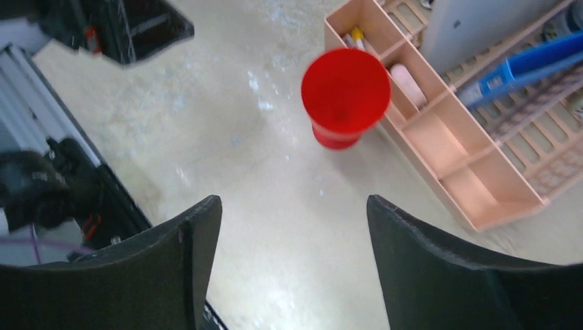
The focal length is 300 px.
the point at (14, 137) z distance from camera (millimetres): 484
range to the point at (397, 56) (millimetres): 376
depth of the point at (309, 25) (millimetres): 455
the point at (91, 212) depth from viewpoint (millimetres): 440
